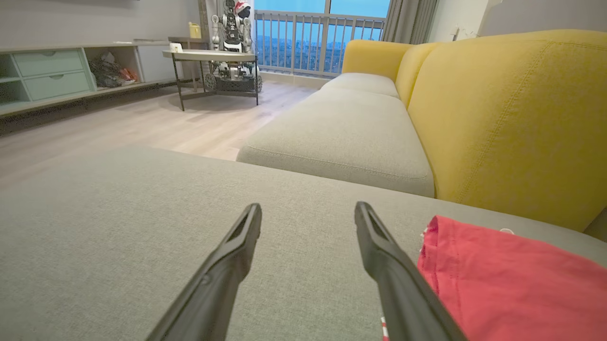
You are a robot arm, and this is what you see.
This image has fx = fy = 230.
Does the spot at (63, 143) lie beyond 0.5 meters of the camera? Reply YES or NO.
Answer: YES
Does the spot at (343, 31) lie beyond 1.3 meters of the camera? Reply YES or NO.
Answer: YES
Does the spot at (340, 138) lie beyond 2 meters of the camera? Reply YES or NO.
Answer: NO
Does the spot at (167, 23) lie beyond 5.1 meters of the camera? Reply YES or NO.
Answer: NO
